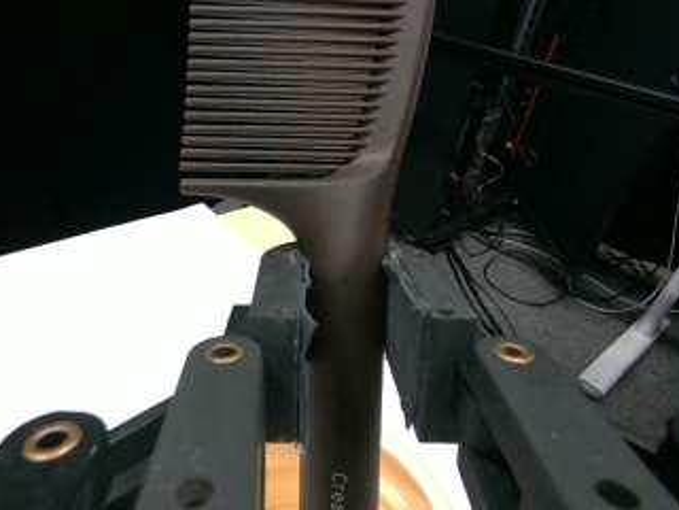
* **real distance the spot at column 122, row 202 to the spot at column 382, row 245:** 54.7 cm
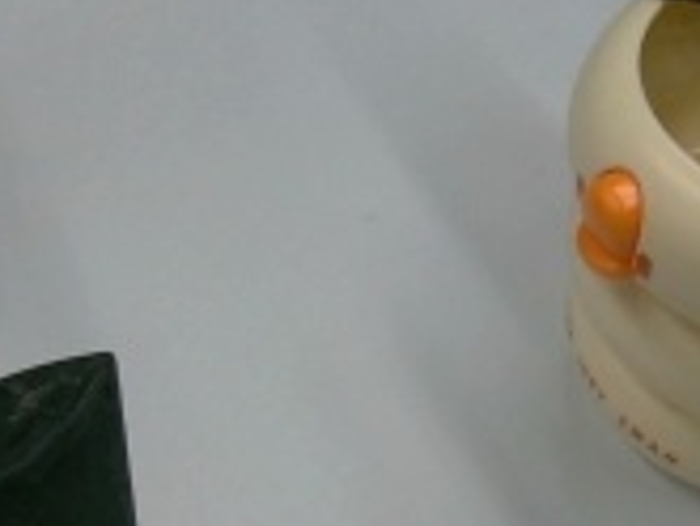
* **real distance the spot at column 557, row 260 to the spot at column 515, row 239:** 1.6 cm
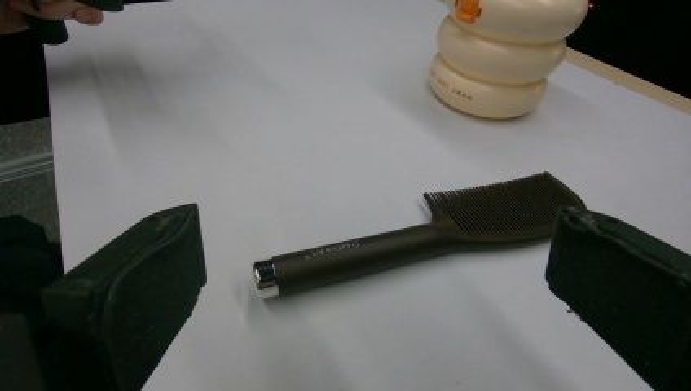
* **real distance the spot at column 580, row 206 to the spot at column 479, row 87:** 11.7 cm
